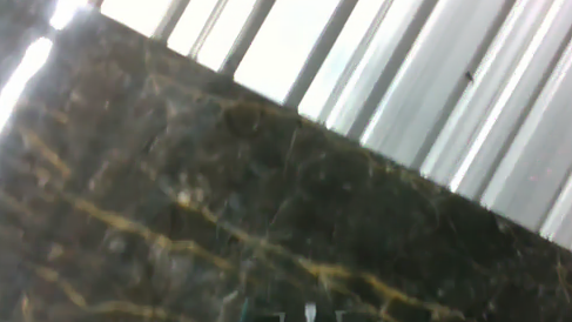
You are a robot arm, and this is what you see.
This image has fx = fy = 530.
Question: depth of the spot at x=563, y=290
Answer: About 293mm.

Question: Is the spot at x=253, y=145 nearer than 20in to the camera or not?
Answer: Yes.

